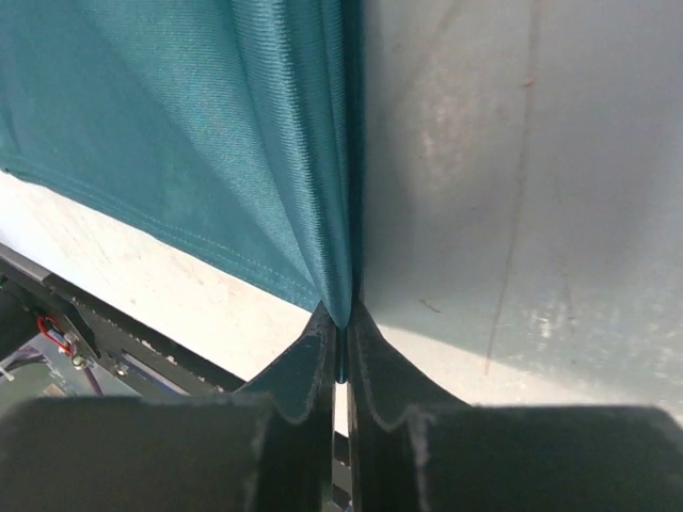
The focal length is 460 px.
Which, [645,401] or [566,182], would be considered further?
[645,401]

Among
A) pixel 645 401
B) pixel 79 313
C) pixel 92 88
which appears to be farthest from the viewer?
pixel 79 313

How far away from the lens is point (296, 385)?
0.268 ft

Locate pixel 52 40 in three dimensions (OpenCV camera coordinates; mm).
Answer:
(-100, -75, 159)

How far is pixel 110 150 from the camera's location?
7.28 inches

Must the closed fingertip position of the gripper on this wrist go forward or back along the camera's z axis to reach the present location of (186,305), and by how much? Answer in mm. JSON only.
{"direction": "forward", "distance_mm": 93}

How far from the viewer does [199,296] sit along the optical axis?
8.81 inches

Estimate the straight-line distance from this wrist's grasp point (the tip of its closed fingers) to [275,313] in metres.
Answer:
0.048

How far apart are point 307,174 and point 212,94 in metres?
0.044

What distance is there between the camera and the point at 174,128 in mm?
148

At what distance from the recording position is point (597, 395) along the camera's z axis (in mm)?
115

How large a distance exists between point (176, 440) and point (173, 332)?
26.9 centimetres

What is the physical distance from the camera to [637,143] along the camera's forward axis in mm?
76

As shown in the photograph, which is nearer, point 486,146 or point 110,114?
point 486,146

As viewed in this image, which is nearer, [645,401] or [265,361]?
[645,401]

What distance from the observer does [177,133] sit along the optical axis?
14.9 centimetres

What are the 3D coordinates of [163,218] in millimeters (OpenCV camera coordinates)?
(-74, -16, 192)

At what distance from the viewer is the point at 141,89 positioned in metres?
0.146

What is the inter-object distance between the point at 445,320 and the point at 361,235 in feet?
0.113

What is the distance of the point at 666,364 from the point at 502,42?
0.252ft

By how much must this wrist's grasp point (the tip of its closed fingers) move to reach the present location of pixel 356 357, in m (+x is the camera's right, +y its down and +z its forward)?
(0.003, 0.005, -0.052)

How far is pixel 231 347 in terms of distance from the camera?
241 mm

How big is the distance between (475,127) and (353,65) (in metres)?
0.029

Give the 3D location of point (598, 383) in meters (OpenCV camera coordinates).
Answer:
(0.064, 0.032, 0.112)

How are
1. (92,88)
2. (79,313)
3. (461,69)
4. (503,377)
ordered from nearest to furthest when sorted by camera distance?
(461,69)
(503,377)
(92,88)
(79,313)

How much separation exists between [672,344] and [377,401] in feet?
0.221

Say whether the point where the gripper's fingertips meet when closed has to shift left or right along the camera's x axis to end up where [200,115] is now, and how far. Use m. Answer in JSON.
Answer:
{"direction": "left", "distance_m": 0.042}
